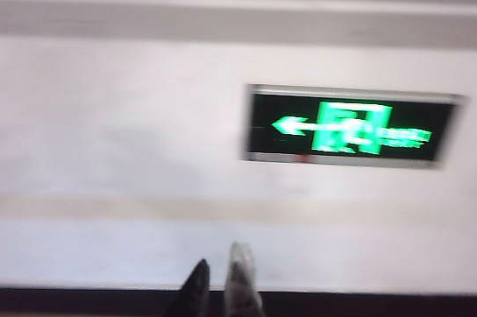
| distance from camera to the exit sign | 28.7 inches. |
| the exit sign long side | 14.4 inches. |
